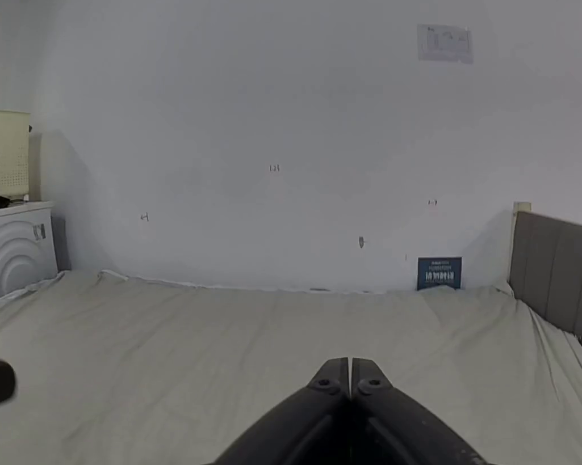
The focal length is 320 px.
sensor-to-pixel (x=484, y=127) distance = 1038 mm.
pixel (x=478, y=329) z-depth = 733 mm.
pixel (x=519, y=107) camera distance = 984 mm.
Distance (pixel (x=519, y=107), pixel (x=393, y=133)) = 542 mm.
